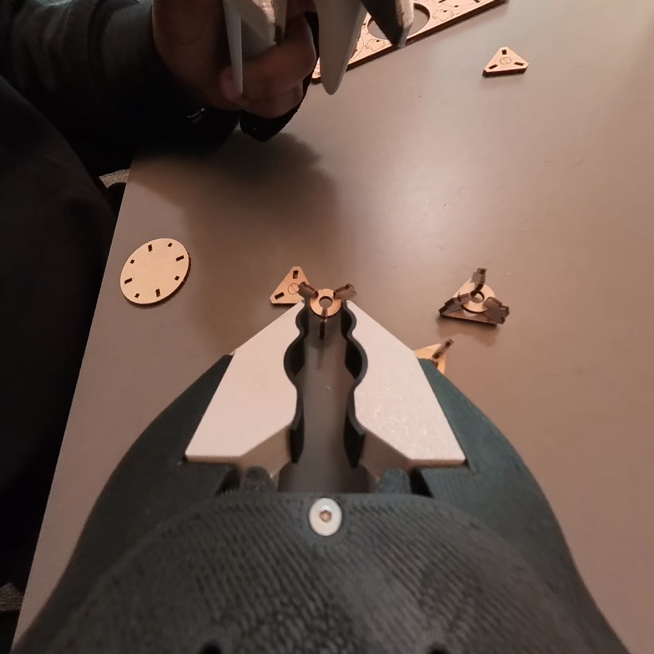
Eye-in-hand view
Operator: Say which is nearer to the lens: the point at (372, 429) or the point at (508, 358).
Robot: the point at (372, 429)
Operator: Guess how far the point at (45, 593) is from the lens. Say it as you would aloud.
Robot: one hundred forty-one millimetres
Operator: What's the length of the vector from the point at (472, 278) to the point at (45, 593)? Say it as you would aloud.
Robot: two hundred eighty millimetres
Operator: How much is the distance from the point at (508, 358) to the point at (292, 367)? Say it as you would aloud.
Robot: one hundred fifteen millimetres
Operator: Length of the straight line joining the point at (372, 429) and the point at (645, 384)? Say it as you would aloud.
Robot: one hundred fifty millimetres
Operator: How far from the camera would you say the point at (645, 384) is? Say it as you would aloud.
Robot: one hundred twenty-nine millimetres
Operator: Check whether the point at (574, 12) lies at a greater depth than the point at (292, 367). True or false?
Robot: true
Operator: From this vantage point, how far off is the point at (472, 278)? Say it as you would aloud.
Robot: one hundred fifty-three millimetres
